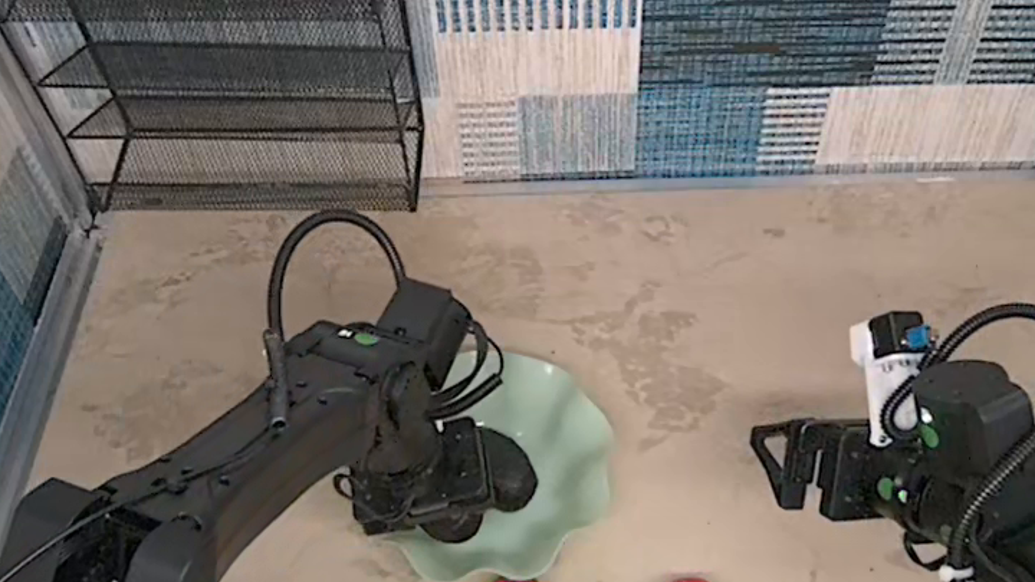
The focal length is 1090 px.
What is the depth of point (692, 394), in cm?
106.0
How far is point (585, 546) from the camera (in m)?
0.957
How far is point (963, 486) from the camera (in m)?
0.654
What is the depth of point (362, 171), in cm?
124.9
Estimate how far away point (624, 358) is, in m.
1.089
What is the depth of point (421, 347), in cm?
74.9
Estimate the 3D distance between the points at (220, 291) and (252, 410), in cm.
58.8
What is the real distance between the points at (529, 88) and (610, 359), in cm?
31.2
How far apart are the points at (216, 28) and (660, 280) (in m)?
0.526
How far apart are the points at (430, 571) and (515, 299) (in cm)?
34.8
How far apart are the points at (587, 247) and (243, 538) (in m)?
0.688
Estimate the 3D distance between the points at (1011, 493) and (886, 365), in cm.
14.4
